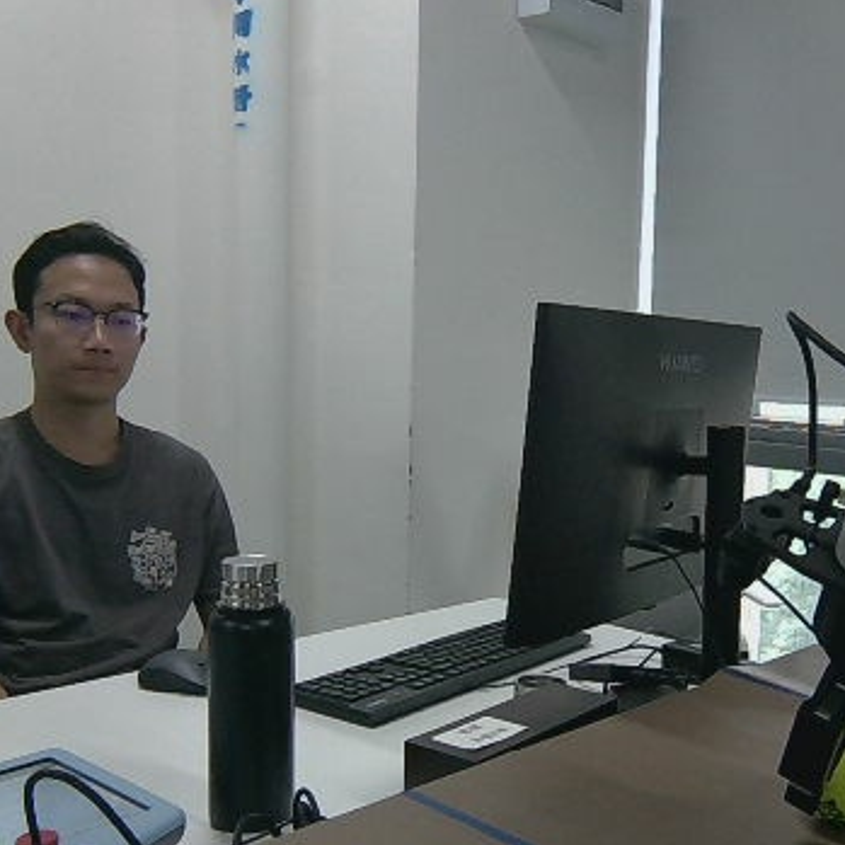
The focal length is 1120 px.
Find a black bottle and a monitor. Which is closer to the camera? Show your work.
Black bottle: pixel (250, 693), depth ≈ 92.4 cm
Monitor: pixel (635, 463), depth ≈ 115.7 cm
Comparison: 92.4 < 115.7
Closer: black bottle
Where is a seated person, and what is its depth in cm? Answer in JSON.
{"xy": [61, 524], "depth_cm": 159.3}
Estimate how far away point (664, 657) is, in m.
1.334
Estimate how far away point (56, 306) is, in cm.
156.6
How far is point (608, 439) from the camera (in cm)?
110.4
